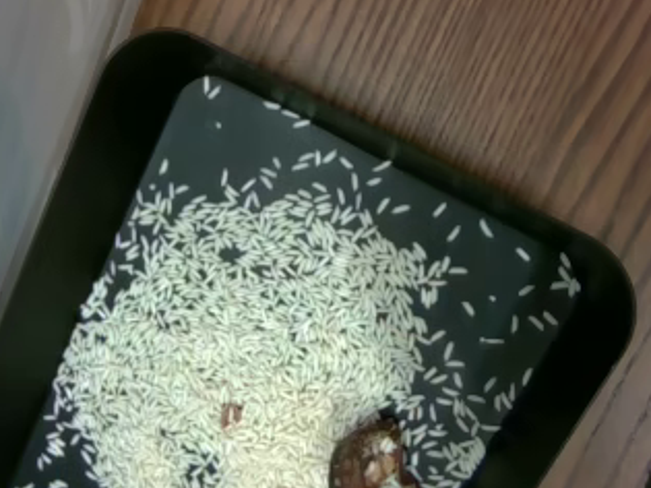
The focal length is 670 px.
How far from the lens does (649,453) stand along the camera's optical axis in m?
0.238

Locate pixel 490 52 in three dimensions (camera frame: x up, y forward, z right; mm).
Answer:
(67, 234, 57)

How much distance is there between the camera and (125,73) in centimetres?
22.7

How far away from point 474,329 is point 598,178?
0.068 m

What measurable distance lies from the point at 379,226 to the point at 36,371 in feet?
0.517

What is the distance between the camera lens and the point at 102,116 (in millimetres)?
232

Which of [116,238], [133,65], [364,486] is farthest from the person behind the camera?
[116,238]

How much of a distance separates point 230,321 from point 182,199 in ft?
0.169

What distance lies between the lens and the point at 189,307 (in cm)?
26.8

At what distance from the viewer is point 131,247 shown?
10.68 inches

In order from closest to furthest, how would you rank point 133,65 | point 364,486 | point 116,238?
point 133,65 < point 364,486 < point 116,238

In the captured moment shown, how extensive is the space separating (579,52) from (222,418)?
0.191 metres

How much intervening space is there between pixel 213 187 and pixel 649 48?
161 mm

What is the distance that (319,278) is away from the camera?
25.5 cm

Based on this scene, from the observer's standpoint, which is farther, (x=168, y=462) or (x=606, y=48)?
(x=168, y=462)

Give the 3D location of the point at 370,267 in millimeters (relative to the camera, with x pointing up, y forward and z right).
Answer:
(-9, 251, 17)

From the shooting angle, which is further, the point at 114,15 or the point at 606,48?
the point at 114,15

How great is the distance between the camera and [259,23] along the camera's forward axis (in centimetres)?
25.0

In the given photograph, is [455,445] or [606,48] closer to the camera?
[606,48]

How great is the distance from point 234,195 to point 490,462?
0.457ft

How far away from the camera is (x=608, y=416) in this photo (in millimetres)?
240

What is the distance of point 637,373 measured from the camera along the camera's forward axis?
0.236 meters

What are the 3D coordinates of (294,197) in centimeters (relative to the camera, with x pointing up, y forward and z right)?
(1.8, 25.5, -1.2)
